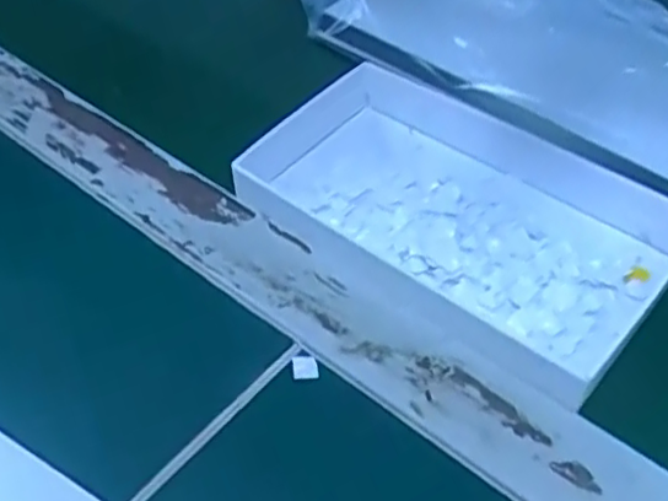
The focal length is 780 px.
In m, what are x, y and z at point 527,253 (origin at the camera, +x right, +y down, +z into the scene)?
(0.081, 0.001, 0.330)

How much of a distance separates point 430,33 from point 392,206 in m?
0.129

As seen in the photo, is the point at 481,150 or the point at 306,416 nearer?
the point at 306,416

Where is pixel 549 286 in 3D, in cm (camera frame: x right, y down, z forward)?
(8.7, 1.5, 31.8)

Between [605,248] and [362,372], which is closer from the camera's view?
[362,372]

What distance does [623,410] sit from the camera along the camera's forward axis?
0.951 feet

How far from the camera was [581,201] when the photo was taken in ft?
1.151

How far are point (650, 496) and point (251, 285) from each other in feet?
0.541

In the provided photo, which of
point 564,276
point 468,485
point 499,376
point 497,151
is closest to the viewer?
point 468,485

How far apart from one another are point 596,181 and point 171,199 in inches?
7.61

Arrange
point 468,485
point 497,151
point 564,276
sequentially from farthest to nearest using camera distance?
point 497,151, point 564,276, point 468,485

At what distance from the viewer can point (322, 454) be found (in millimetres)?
272

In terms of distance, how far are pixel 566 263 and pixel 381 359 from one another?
3.62 inches

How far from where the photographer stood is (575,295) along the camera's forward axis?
0.316 m

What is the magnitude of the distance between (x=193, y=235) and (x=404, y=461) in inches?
5.40

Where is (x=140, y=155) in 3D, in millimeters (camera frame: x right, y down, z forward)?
(-95, -47, 377)

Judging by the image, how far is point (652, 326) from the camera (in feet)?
1.031

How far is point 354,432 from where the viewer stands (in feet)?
0.906

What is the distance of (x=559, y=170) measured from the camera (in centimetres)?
36.2

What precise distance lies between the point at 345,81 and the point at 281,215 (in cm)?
8.1

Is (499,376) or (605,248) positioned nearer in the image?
(499,376)

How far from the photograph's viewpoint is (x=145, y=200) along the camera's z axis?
351mm

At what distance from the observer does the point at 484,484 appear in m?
0.260
